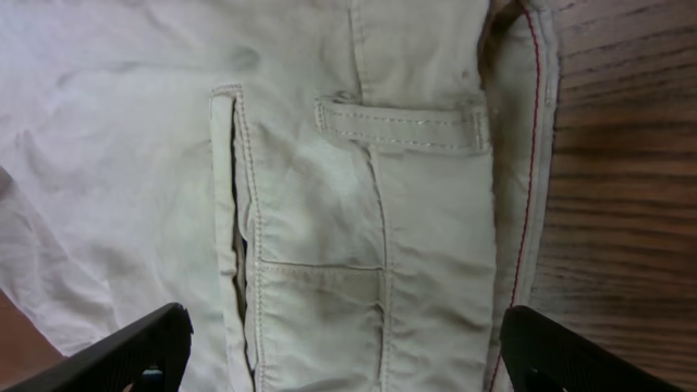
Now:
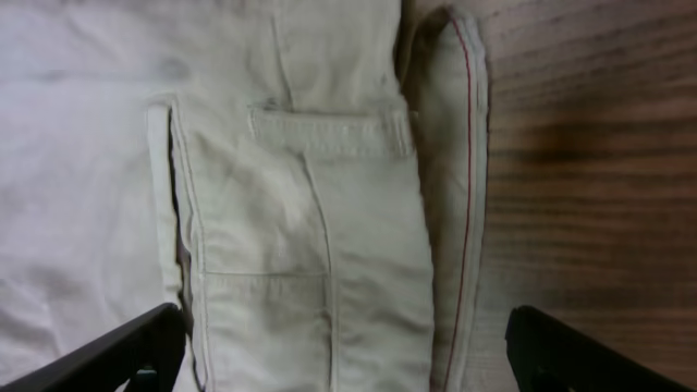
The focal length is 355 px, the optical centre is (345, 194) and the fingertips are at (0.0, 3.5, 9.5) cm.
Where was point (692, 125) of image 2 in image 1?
out of view
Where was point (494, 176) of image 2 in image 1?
[557, 175]
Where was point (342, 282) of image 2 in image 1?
[398, 276]
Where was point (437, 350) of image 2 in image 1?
[490, 350]
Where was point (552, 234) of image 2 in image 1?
[617, 237]
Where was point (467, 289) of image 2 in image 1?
[522, 289]
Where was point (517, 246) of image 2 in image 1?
[578, 248]
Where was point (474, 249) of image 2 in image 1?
[531, 249]
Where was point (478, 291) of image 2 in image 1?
[532, 292]
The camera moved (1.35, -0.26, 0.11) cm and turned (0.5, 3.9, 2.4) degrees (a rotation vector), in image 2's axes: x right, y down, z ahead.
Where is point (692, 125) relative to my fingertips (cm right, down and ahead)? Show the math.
Match in image 1: out of view, so can't triangulate
Depth by eye ≈ 11.4 cm
Right of the camera ≈ 11.3 cm
Down from the camera ≈ -2.2 cm
From the fingertips = (right, down, depth) - fingertips = (11.3, -2.2, 11.4) - (0.0, 3.5, 9.5) = (11.3, -5.7, 1.9) cm
Would the fingertips close on that exact spot? no
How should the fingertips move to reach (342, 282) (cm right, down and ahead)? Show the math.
Match in image 1: (398, 276)
Lens distortion: small
With the camera's turn undone = (398, 276) rotated by (-0.5, -3.9, -2.4) degrees = (377, 277)
Disparity in x = 377 - 342 = 35 px
Pixels from centre = 377 - 345 = 32 px
Depth = (focal length · move right - pixels from centre · move ahead) / disparity = (355 · 1.35 - 32 · 0.11) / 35 = (479.25 - 3.52) / 35 = 475.73 / 35 = 13.6 cm
Right of the camera = (x - centre x) · depth / focal length = (342 - 345) · 13.6 / 355 = -0.1 cm
Down from the camera = (y - centre y) · depth / focal length = (282 - 194) · 13.6 / 355 = 3.4 cm
From the fingertips = (right, down, depth) - fingertips = (-0.1, 3.4, 13.6) - (0.0, 3.5, 9.5) = (-0.1, -0.1, 4.1) cm
Would the fingertips close on that exact spot? no
